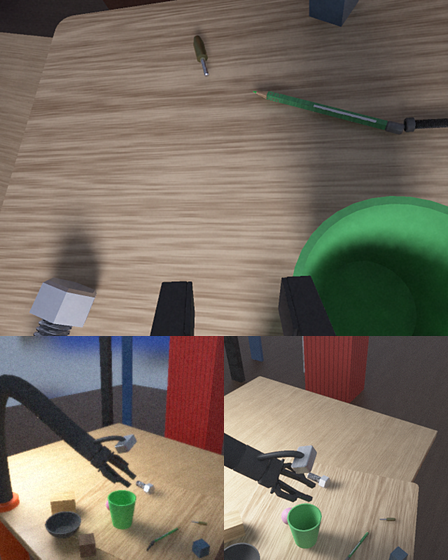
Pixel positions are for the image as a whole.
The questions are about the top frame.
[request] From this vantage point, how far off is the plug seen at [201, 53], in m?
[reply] Around 0.266 m.
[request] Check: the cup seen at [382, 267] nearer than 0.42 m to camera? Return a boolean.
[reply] true
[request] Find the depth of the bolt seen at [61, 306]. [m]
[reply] 0.192 m or so.
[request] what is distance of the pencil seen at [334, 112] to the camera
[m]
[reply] The depth is 0.225 m.
